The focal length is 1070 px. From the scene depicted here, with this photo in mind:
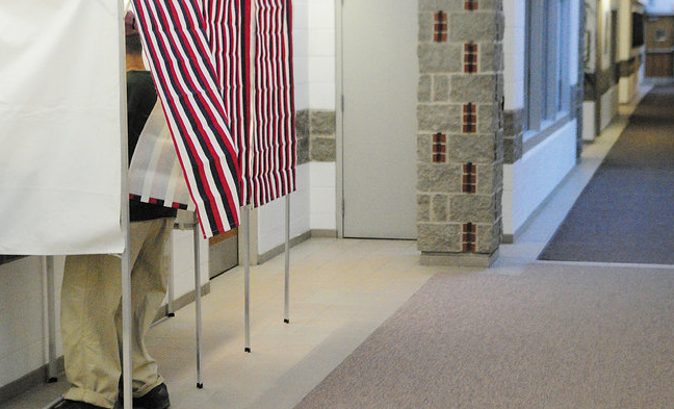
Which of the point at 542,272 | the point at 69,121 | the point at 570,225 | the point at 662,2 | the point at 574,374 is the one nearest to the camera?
the point at 69,121

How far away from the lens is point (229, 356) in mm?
5093

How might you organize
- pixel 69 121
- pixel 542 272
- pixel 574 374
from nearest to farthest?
pixel 69 121
pixel 574 374
pixel 542 272

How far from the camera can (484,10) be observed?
22.4 ft

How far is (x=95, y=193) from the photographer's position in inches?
154

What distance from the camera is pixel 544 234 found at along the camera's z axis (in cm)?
843

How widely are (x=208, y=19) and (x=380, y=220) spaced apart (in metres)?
4.03

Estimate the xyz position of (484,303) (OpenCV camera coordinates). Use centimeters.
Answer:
(84, 56, 609)

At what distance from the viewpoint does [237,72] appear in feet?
15.4

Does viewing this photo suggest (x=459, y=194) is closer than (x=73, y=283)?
No

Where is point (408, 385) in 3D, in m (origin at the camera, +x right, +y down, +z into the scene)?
(0.30, 0.77, 4.57)

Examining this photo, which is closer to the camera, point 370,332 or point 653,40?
point 370,332

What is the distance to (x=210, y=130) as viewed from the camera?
4053 mm

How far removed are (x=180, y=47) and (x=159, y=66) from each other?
140mm

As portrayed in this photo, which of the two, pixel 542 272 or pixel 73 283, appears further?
pixel 542 272

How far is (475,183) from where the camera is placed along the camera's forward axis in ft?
22.9

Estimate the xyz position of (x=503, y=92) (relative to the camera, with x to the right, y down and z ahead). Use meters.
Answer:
(1.18, -0.79, 7.55)

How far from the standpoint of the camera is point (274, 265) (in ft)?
24.1

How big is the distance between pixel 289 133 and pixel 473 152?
1977 mm

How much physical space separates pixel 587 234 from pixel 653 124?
1203 cm

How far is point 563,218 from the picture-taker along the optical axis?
30.4 ft

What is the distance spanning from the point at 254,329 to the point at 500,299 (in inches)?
59.4

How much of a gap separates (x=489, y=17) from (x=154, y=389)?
3.62 meters
